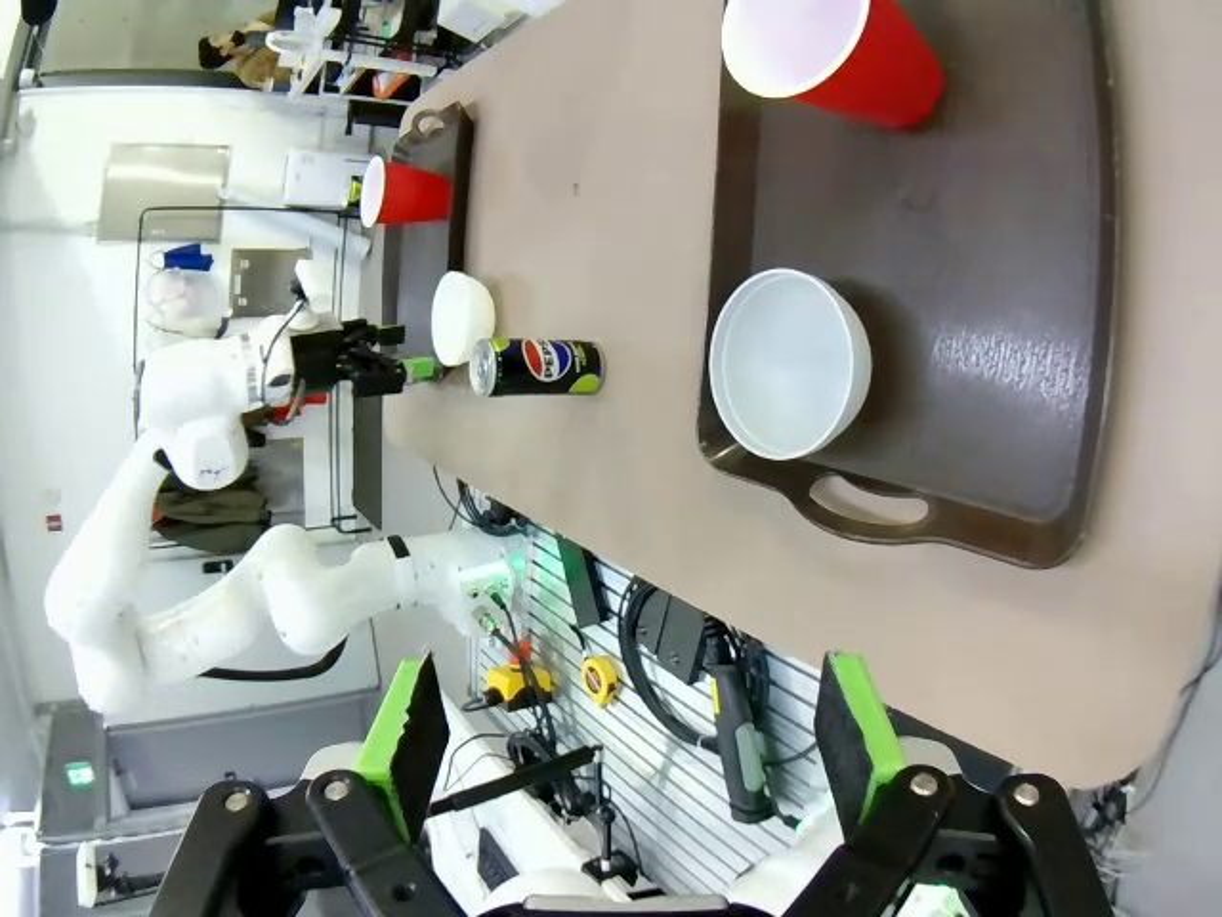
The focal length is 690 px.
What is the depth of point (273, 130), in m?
3.319
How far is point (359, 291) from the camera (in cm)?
401.6
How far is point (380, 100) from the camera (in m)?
2.937
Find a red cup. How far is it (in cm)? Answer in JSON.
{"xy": [405, 191], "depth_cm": 81.5}
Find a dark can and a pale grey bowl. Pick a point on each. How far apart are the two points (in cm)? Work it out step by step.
Dark can: at (545, 365), depth ≈ 59.8 cm
Pale grey bowl: at (787, 365), depth ≈ 44.9 cm
Difference in the image plane ≈ 17.8 cm
Depth difference = 59.8 - 44.9 = 14.9 cm
Total distance = √(difference in the image plane² + depth difference²) = √(17.8² + 14.9²) = 23.2 cm
